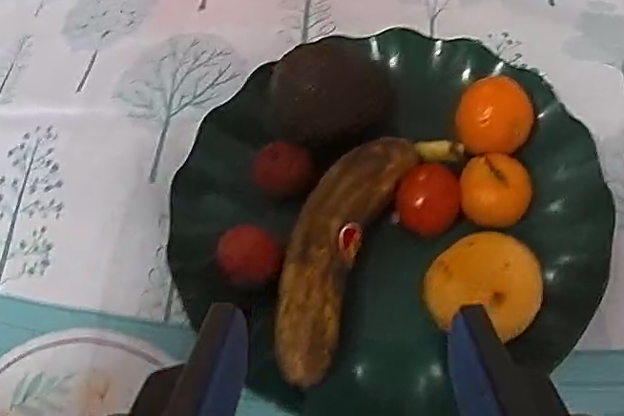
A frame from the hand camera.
If you stood in front of the camera facing into its lens, which hand would be on the side of the white plate at [50, 386]: left or right?
Answer: Right.
Swinging the camera right or left: which one points it more away from the red cherry tomato at [426, 193]?
Answer: Left.
